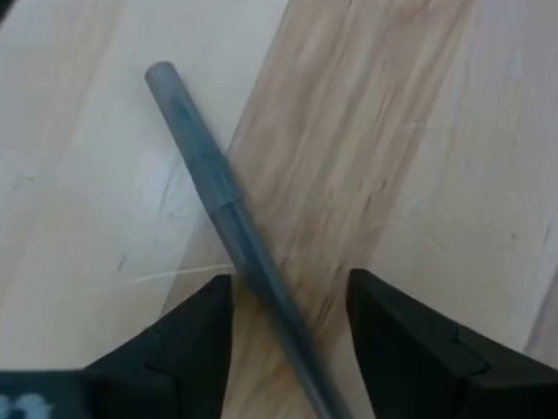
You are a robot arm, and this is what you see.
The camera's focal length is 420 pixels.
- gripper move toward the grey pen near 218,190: 19 mm left, 29 mm up, 4 mm back
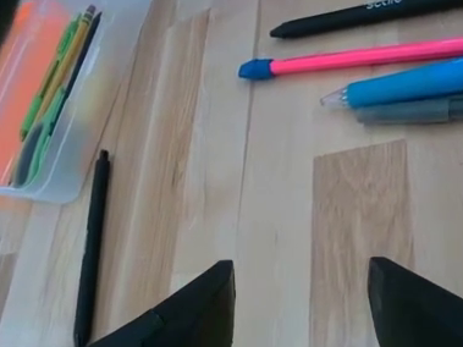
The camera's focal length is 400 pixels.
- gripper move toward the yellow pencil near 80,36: 189 mm left, 83 mm up, 305 mm forward
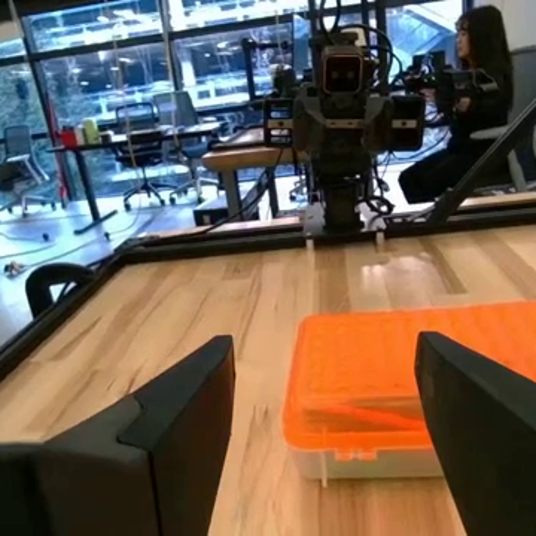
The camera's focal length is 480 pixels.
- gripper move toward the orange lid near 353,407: 29 mm right, 118 mm down, 146 mm forward
